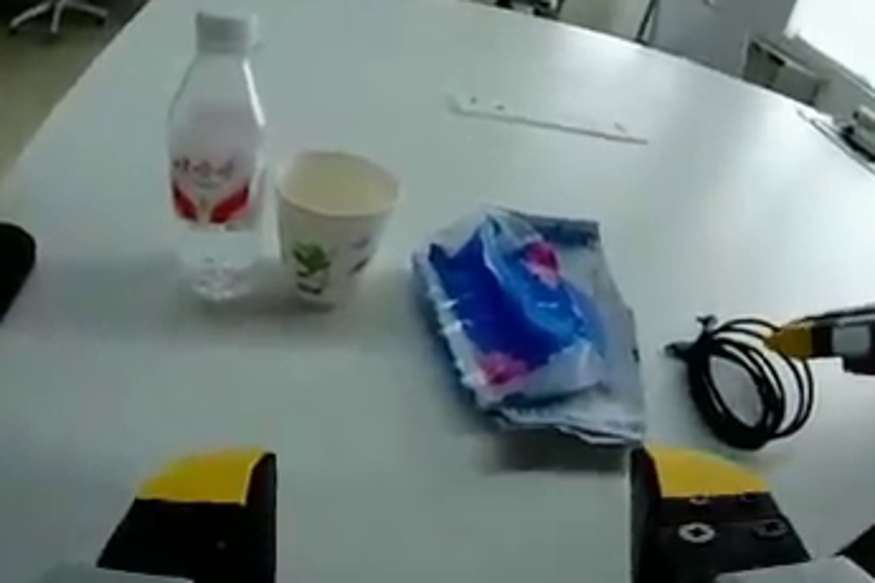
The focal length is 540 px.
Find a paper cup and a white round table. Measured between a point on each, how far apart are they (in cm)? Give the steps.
Paper cup: pixel (333, 226), depth ≈ 28.7 cm
White round table: pixel (465, 452), depth ≈ 27.6 cm
Gap in the image plane ≈ 14.4 cm
Depth gap = 28.7 − 27.6 = 1.1 cm
Distance = √(gap in the image plane² + depth gap²) = √(14.4² + 1.1²) = 14.4 cm
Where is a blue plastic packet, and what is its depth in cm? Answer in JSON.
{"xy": [528, 320], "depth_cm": 31.8}
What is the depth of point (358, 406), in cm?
28.2
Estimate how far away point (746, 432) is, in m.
0.319
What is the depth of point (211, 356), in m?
0.278
